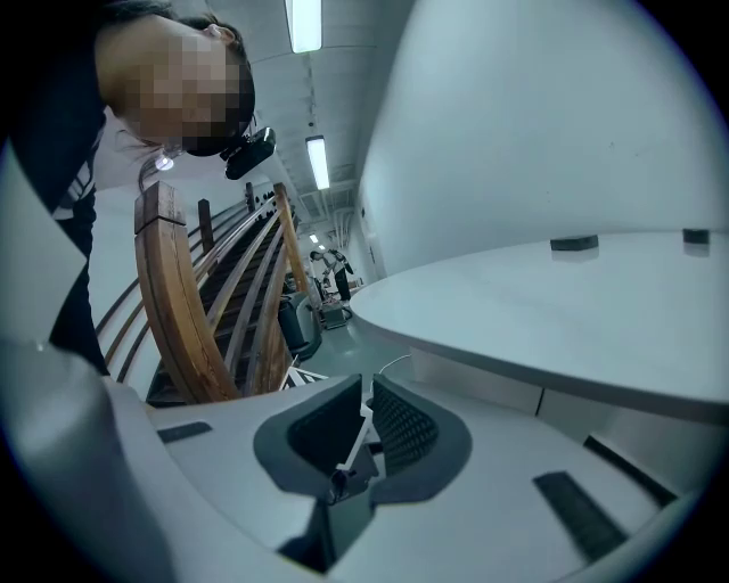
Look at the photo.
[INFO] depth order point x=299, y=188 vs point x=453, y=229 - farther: point x=299, y=188
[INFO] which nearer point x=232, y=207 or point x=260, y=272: point x=260, y=272
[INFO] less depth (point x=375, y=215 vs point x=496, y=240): point x=496, y=240
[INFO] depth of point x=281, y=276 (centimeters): 192
